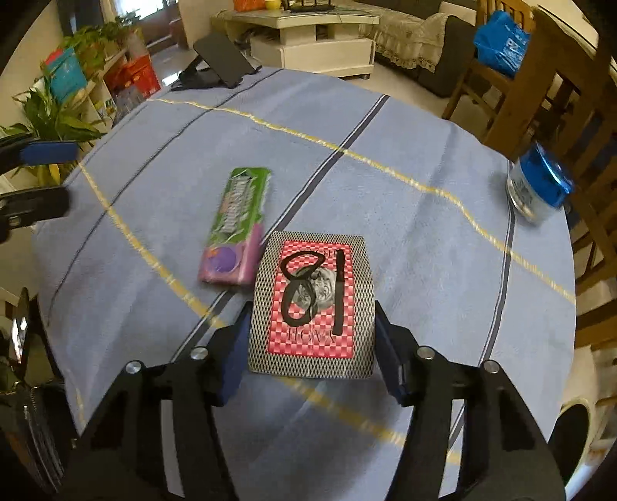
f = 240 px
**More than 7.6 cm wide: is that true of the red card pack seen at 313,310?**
no

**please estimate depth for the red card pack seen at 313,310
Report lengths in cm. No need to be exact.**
11

